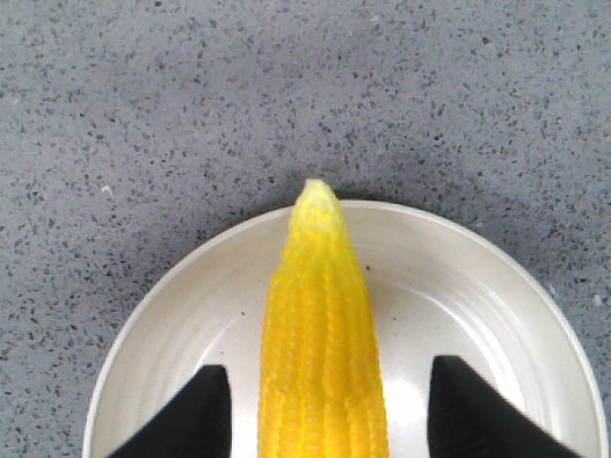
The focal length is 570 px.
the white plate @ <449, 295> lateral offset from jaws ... Right: 0.052 metres.
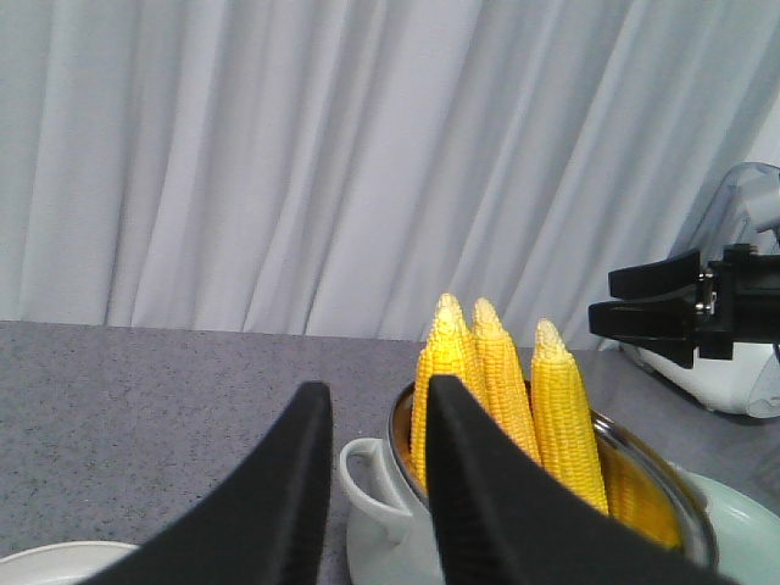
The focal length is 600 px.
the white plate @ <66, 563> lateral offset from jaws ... Left: 0.197 metres.
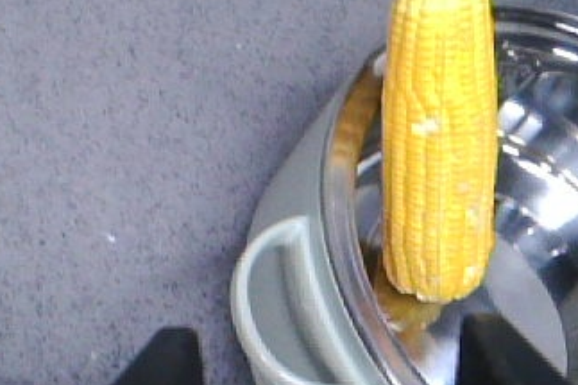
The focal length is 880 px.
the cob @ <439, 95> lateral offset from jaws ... Right: 0.047 metres.
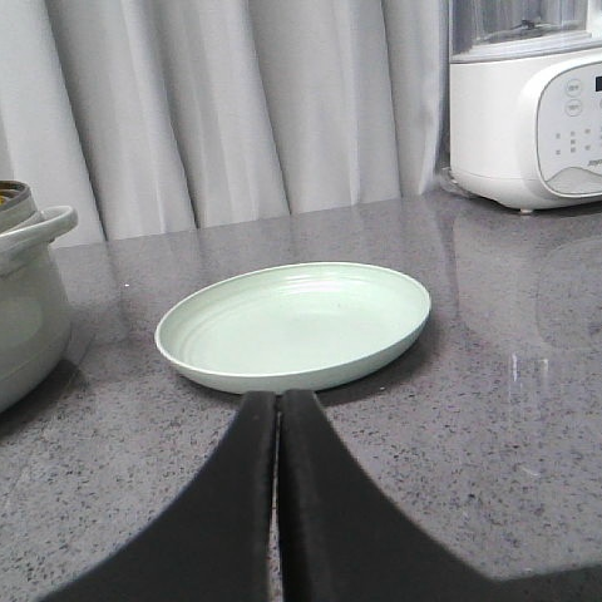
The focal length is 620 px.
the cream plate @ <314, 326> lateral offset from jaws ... Right: 0.030 metres.
